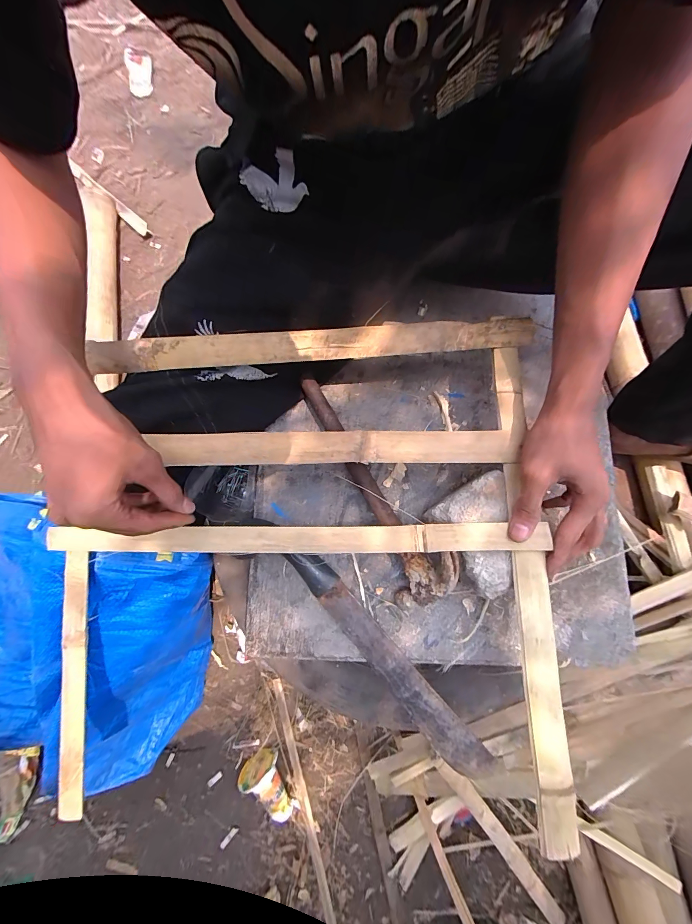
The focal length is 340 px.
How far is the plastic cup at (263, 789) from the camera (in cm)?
59.1
